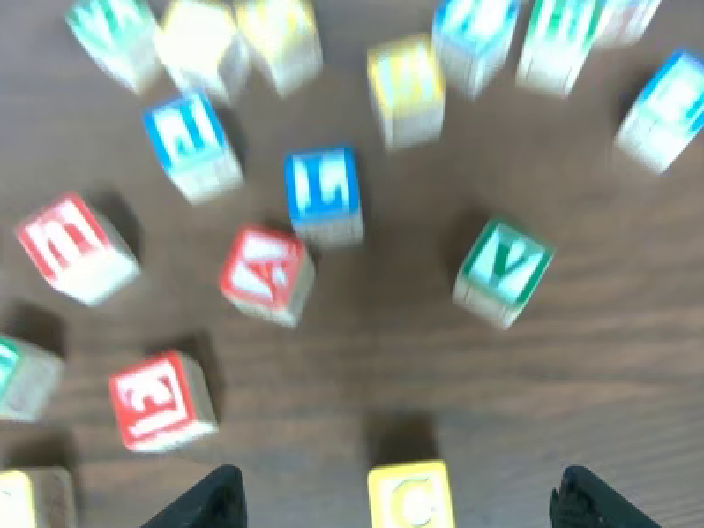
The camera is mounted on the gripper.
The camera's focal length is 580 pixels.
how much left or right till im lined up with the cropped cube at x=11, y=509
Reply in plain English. 14.4 cm to the left to line up with the cropped cube at x=11, y=509.
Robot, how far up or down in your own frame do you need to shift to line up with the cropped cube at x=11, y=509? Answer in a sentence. Moving 9.4 cm down aligns it.
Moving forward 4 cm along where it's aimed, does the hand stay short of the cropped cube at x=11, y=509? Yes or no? Yes
